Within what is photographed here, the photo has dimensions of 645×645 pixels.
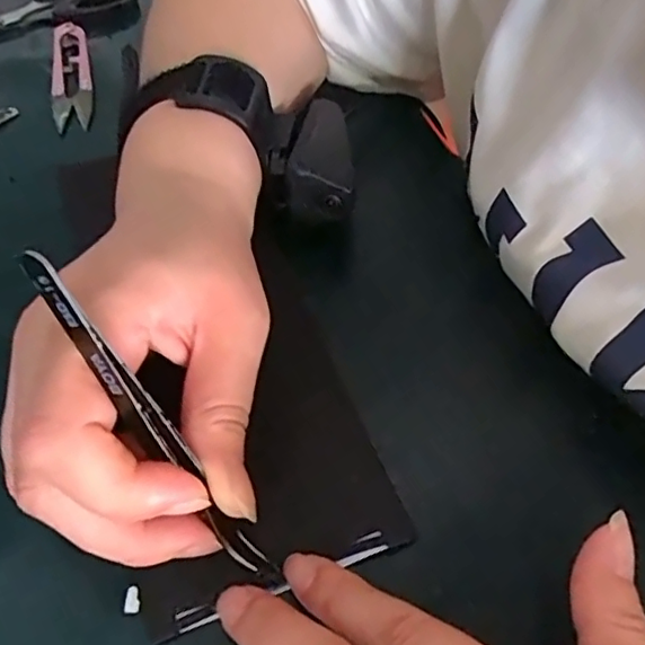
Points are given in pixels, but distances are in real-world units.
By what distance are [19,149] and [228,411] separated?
232mm

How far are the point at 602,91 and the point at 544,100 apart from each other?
0.028 metres

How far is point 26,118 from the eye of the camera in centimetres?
35.8

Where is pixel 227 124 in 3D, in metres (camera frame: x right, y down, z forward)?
(-0.038, -0.080, 0.260)

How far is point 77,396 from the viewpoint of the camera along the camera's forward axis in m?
0.159

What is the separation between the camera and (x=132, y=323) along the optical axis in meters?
0.180

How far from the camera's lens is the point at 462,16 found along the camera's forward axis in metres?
0.272

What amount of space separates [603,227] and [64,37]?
0.345 metres

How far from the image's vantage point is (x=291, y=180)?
0.897ft

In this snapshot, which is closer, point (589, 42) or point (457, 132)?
point (589, 42)

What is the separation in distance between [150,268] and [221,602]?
0.331ft

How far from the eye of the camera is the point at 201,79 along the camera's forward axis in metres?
0.267

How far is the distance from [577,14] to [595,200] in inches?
2.54

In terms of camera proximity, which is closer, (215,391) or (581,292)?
(215,391)

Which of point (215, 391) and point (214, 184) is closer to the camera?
point (215, 391)

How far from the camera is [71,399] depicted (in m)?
0.158

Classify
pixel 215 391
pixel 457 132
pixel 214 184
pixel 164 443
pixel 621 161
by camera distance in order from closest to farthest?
pixel 164 443 < pixel 215 391 < pixel 621 161 < pixel 214 184 < pixel 457 132

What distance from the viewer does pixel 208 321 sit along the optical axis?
19.9cm

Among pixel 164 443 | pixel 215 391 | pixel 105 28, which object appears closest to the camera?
pixel 164 443

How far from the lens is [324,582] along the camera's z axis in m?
0.184

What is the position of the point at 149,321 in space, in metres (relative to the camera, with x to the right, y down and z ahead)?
(-0.049, 0.000, 0.183)

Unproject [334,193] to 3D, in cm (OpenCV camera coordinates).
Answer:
(0.5, -5.5, 27.4)

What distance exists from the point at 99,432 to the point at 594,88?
0.185 metres
